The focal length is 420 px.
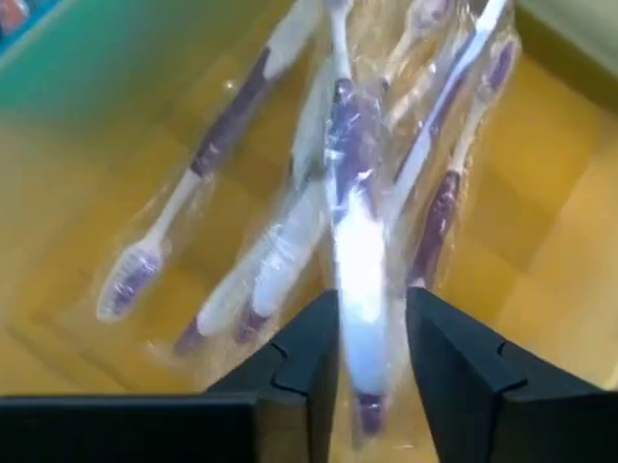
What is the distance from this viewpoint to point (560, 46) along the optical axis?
181 mm

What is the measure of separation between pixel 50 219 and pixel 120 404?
153 mm

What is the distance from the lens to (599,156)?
0.183 m

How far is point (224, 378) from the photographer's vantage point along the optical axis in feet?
0.210

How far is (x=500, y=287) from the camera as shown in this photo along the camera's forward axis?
173 millimetres

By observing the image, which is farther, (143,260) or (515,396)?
(143,260)

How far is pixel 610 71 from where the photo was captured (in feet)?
0.579

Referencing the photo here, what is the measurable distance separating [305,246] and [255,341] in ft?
0.126

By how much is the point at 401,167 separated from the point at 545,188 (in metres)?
0.091

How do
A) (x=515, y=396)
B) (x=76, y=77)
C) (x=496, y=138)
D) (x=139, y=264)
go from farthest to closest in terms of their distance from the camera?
(x=496, y=138) → (x=139, y=264) → (x=76, y=77) → (x=515, y=396)

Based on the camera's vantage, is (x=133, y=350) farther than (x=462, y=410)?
Yes

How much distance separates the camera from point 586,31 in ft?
0.562

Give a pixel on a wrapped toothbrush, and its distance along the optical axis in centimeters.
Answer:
(357, 263), 11.9 centimeters

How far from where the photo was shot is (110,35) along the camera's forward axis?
132 millimetres

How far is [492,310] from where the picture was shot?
17.1cm

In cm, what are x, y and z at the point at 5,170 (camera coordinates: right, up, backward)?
(-9.2, 1.9, -13.2)

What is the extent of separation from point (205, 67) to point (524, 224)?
0.506 feet

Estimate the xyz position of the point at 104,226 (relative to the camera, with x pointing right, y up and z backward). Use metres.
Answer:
(-0.080, 0.002, -0.170)
